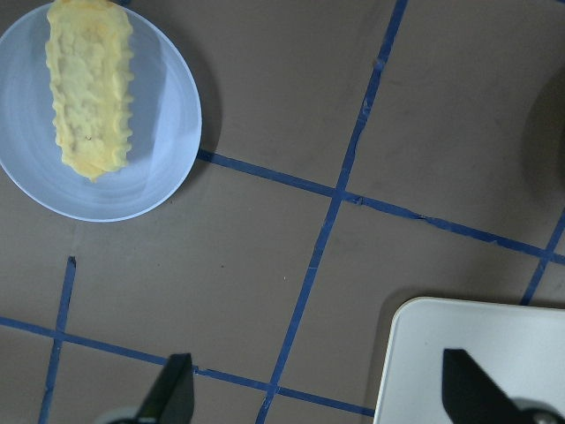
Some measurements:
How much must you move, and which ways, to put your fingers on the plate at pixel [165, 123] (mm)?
Left 128 millimeters, then up 117 millimeters, then forward 253 millimeters
